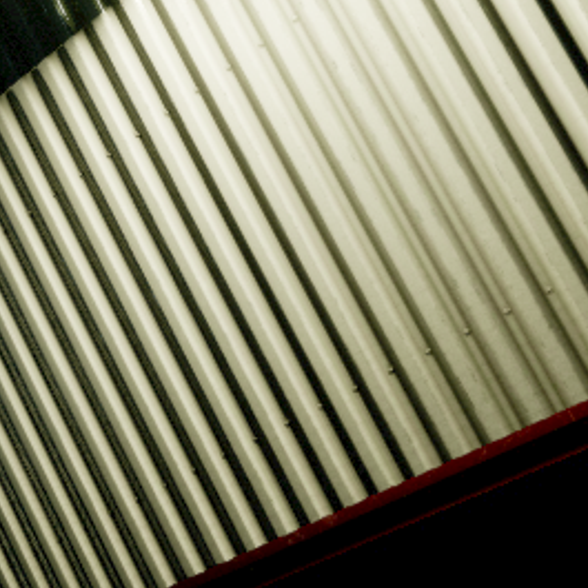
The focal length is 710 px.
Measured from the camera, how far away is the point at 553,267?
1382mm

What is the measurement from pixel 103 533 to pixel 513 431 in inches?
37.9

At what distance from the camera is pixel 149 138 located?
5.26 feet

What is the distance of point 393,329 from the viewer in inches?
57.4

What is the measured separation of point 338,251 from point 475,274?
0.28 meters

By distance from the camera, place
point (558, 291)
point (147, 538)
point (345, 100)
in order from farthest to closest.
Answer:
point (147, 538), point (345, 100), point (558, 291)

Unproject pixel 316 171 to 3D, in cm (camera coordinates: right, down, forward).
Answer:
(4, -24, 150)

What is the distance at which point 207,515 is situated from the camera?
156 centimetres

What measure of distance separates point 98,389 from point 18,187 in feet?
1.72

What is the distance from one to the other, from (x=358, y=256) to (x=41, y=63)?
0.88 meters

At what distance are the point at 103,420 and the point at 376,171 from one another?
83 centimetres

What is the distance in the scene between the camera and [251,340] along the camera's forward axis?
1535 millimetres

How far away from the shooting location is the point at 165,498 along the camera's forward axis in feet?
5.20

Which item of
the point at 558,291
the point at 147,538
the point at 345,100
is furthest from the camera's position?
the point at 147,538

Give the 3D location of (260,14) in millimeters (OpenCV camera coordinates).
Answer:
(-75, -572, 1540)

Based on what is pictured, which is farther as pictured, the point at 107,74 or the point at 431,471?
the point at 107,74

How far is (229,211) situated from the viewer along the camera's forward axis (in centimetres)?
155

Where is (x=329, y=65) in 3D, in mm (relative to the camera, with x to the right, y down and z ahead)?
(67, -454, 1500)

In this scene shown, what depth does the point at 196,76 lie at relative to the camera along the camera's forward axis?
62.0 inches

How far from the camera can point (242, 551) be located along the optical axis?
154 cm

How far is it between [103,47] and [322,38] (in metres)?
0.51

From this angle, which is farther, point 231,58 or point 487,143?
point 231,58

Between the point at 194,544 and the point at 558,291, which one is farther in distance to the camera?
the point at 194,544
